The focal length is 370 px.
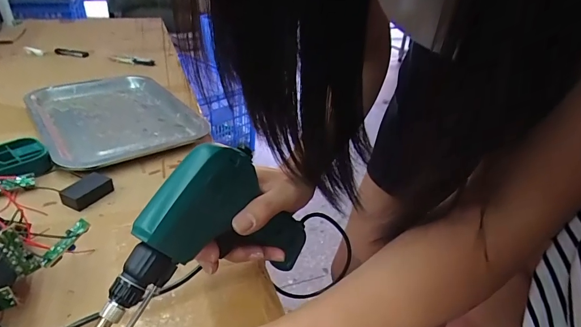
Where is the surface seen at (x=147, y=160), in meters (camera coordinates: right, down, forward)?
(-0.191, -0.004, 0.488)

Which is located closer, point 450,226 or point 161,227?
point 161,227

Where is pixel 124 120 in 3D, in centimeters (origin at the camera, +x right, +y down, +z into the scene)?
(-26.4, -6.8, 58.2)

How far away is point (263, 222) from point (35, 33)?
3.835ft

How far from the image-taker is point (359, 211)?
1.187 feet

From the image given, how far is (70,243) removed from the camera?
29.8cm

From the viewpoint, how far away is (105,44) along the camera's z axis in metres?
1.07

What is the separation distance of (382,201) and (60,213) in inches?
18.49

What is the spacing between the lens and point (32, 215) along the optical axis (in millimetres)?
397

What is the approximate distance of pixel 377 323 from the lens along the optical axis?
230 millimetres

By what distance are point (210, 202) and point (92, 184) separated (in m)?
0.24

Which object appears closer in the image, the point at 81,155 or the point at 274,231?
the point at 274,231

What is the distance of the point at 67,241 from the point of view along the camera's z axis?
0.30m

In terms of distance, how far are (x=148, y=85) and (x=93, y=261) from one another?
450 millimetres

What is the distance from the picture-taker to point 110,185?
435 millimetres

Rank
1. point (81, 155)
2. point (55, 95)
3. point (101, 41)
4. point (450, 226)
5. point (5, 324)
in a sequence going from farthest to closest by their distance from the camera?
point (101, 41) → point (55, 95) → point (81, 155) → point (5, 324) → point (450, 226)

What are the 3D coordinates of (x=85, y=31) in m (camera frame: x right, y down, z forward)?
(-0.603, -0.388, 1.077)

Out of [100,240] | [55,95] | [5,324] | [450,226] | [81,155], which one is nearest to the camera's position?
[450,226]

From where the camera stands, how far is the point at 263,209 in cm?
27.2

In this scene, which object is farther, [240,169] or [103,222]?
[103,222]

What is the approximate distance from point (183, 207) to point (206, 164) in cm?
3.1

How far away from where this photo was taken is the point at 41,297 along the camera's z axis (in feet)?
1.02

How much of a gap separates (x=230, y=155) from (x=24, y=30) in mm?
1163
